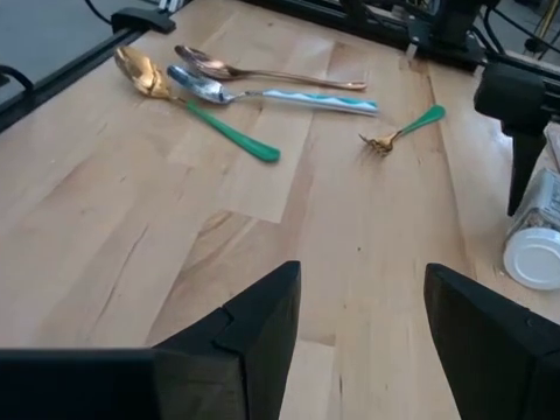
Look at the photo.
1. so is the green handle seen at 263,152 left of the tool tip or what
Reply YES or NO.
YES.
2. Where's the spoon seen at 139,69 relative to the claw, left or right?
Left.
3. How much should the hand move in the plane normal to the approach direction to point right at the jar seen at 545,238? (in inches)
4.9 in to the right, then 1.8 in down.
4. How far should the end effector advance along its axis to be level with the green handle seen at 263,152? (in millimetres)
180 mm.
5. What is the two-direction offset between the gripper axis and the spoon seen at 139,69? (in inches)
6.4 in to the left, then 2.2 in up.
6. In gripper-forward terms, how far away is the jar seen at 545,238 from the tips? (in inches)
4.8 in.
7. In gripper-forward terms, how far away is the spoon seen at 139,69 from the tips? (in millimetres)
217 mm.
